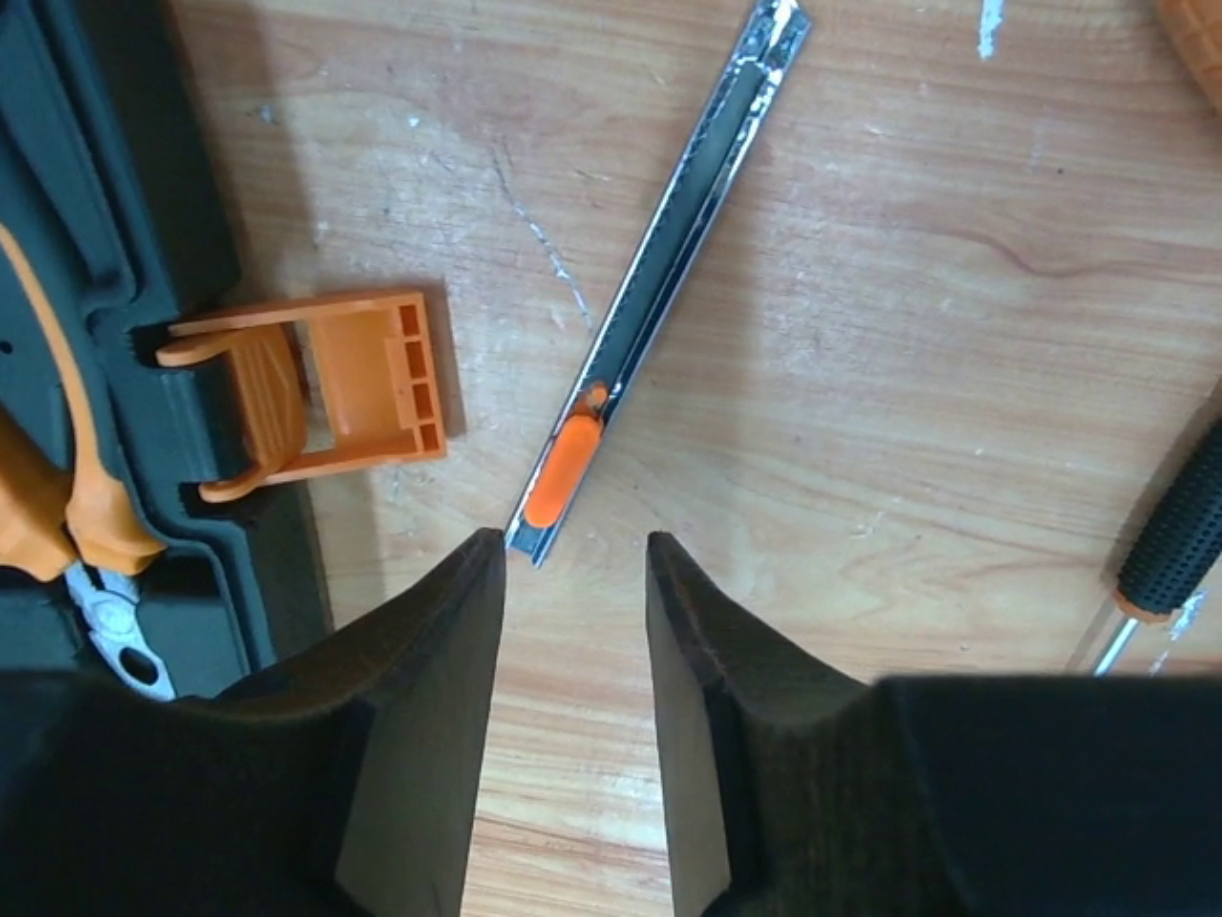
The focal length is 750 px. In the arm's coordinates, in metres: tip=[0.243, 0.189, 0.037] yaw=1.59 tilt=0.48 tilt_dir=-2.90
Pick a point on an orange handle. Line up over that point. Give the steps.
Orange handle: pixel (569, 457)
Where the gripper would land: (589, 498)
Error right in the picture ≈ -0.003 m
Error up in the picture ≈ 0.013 m
Picture right, in the arm's axes = (cos(yaw), sin(yaw)) = (cos(1.59), sin(1.59)) = (-0.019, 1.000)
Picture up, in the arm's axes = (-sin(yaw), cos(yaw)) = (-1.000, -0.019)
Move = error right × picture right + error up × picture up = -0.003 × (-0.019, 1.000) + 0.013 × (-1.000, -0.019) = (-0.013, -0.003) m
Goal = tip + move = (0.243, 0.189) + (-0.013, -0.003) = (0.230, 0.186) m
Distance to move = √((-0.013)² + (-0.003)²) = 0.013 m
Lined up already (within 0.02 m)? 0.013 < 0.02, so yes
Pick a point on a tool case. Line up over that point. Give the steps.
Tool case: pixel (100, 128)
Where the gripper would land: (589, 498)
Error right in the picture ≈ -0.074 m
Error up in the picture ≈ 0.078 m
Picture right, in the arm's axes = (cos(yaw), sin(yaw)) = (cos(1.59), sin(1.59)) = (-0.019, 1.000)
Picture up, in the arm's axes = (-sin(yaw), cos(yaw)) = (-1.000, -0.019)
Move = error right × picture right + error up × picture up = -0.074 × (-0.019, 1.000) + 0.078 × (-1.000, -0.019) = (-0.077, -0.075) m
Goal = tip + move = (0.243, 0.189) + (-0.077, -0.075) = (0.166, 0.114) m
Distance to move = √((-0.077)² + (-0.075)²) = 0.107 m
Lined up already (within 0.02 m)? 0.107 ≥ 0.02, so no
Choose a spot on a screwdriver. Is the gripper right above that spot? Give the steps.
Screwdriver: pixel (1177, 545)
Where the gripper would land: (589, 498)
Error right in the picture ≈ 0.122 m
Error up in the picture ≈ 0.002 m
Picture right, in the arm's axes = (cos(yaw), sin(yaw)) = (cos(1.59), sin(1.59)) = (-0.019, 1.000)
Picture up, in the arm's axes = (-sin(yaw), cos(yaw)) = (-1.000, -0.019)
Move = error right × picture right + error up × picture up = 0.122 × (-0.019, 1.000) + 0.002 × (-1.000, -0.019) = (-0.004, 0.122) m
Goal = tip + move = (0.243, 0.189) + (-0.004, 0.122) = (0.239, 0.311) m
Distance to move = √((-0.004)² + 0.122²) = 0.122 m
Lined up (within 0.02 m)? 0.122 ≥ 0.02, so no
